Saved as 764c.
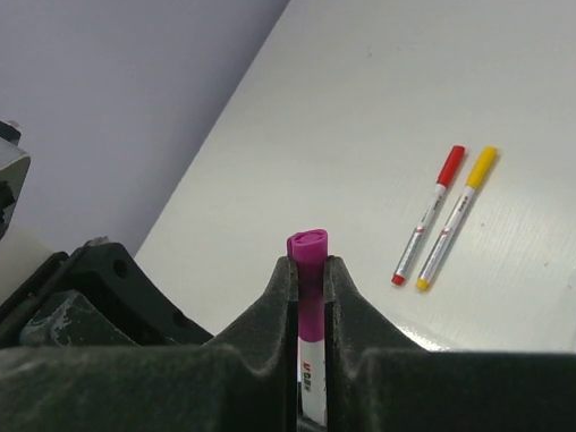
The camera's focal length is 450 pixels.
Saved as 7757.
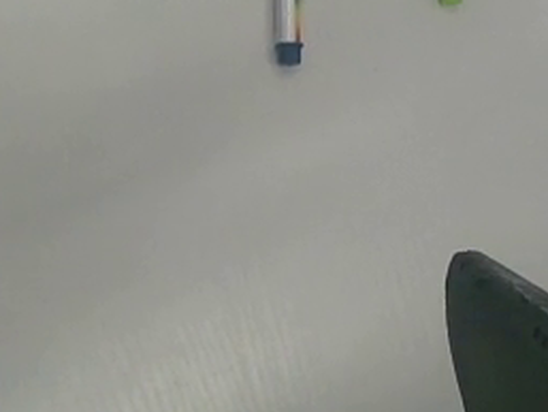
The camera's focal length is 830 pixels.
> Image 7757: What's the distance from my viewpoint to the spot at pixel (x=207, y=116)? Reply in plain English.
Measured from the camera, the spot at pixel (x=207, y=116) is 299mm away.
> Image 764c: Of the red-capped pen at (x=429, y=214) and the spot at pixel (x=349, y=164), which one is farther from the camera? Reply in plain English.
Between the spot at pixel (x=349, y=164) and the red-capped pen at (x=429, y=214), the object deeper in the scene is the spot at pixel (x=349, y=164).
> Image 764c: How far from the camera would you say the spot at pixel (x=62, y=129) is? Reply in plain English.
The camera depth at the spot at pixel (x=62, y=129) is 597mm.
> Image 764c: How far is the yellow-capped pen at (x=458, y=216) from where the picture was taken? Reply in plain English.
By my estimate, the yellow-capped pen at (x=458, y=216) is 377mm from the camera.
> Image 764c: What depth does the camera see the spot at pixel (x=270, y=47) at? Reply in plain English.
The range from the camera to the spot at pixel (x=270, y=47) is 704mm.
